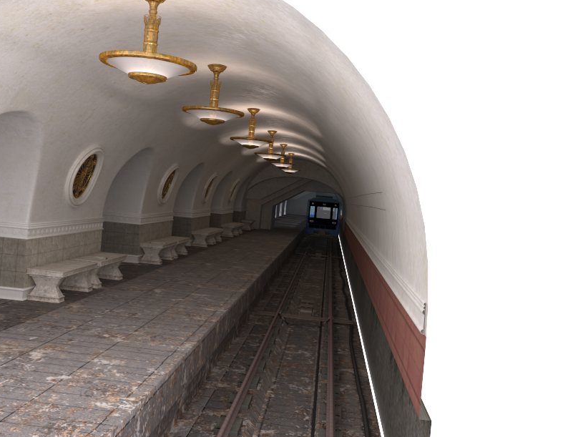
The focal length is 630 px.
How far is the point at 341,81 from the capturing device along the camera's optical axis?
6.48 metres

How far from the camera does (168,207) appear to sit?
18506 millimetres

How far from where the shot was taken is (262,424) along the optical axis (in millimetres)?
8798

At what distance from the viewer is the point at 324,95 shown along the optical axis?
857 cm

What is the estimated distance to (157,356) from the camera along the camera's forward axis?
294 inches

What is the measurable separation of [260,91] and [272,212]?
25.0 m

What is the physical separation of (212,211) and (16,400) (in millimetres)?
22411

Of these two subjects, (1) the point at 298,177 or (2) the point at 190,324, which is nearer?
(2) the point at 190,324

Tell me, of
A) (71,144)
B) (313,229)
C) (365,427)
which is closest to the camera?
(365,427)

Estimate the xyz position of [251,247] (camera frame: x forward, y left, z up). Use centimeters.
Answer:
(2335, 148, -108)

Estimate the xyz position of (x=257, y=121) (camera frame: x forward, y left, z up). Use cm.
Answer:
(1755, 94, 269)

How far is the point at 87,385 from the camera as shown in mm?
6187

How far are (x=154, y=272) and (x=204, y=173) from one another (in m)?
7.61

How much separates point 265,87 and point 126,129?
2.90 metres

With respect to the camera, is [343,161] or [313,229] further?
[313,229]

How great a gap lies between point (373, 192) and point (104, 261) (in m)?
5.17

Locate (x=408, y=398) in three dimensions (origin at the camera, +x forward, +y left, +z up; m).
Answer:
(6.66, -1.20, -1.85)

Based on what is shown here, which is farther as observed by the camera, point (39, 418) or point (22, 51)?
point (22, 51)

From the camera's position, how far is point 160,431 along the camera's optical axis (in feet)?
24.3

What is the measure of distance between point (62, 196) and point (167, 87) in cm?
266

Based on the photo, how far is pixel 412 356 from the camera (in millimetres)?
5925

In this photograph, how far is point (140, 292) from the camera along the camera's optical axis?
38.4ft

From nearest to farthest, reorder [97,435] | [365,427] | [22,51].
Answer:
[97,435] < [22,51] < [365,427]
